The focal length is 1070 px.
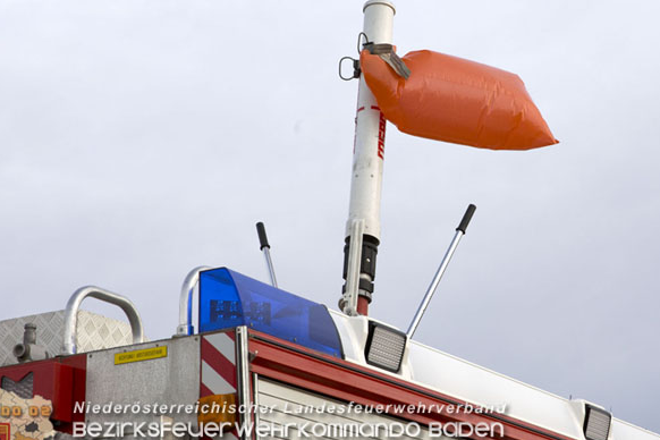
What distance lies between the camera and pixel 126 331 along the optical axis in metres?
8.44

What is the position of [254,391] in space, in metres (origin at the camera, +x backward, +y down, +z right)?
(-6.10, 0.98, -0.43)

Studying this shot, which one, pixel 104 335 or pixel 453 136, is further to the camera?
pixel 453 136

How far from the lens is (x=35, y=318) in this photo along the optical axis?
839 centimetres

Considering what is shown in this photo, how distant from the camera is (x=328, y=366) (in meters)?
6.77

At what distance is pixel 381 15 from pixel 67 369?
663cm

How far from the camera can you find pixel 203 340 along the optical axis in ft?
20.3

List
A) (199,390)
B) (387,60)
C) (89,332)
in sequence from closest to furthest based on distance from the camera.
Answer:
(199,390) < (89,332) < (387,60)

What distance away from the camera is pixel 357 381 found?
700 cm

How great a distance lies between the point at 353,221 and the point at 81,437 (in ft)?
16.4

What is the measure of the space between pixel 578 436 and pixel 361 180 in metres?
3.44

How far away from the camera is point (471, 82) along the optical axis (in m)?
11.2

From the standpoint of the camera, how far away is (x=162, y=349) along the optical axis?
6.28 metres

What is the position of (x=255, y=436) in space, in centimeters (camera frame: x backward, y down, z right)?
(-598, 121, -42)

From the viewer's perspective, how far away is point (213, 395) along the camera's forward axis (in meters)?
6.03

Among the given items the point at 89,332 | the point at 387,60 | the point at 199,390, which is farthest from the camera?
the point at 387,60

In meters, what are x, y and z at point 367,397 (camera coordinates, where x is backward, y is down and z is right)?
(-7.07, 1.17, 0.25)

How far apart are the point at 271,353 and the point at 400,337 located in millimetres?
1616

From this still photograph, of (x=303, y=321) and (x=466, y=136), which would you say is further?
(x=466, y=136)

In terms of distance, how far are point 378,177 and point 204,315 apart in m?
4.82

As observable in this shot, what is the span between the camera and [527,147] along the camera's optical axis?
11827 millimetres

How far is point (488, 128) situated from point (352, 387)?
16.8ft

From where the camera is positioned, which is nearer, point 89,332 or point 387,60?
point 89,332
